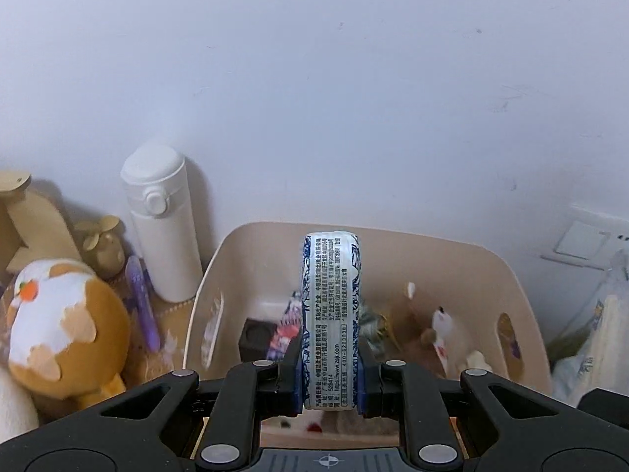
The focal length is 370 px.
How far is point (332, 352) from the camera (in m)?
0.123
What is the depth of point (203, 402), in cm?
9.0
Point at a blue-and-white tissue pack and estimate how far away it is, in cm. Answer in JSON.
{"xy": [331, 320], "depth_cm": 12.5}
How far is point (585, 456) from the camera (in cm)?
5.1
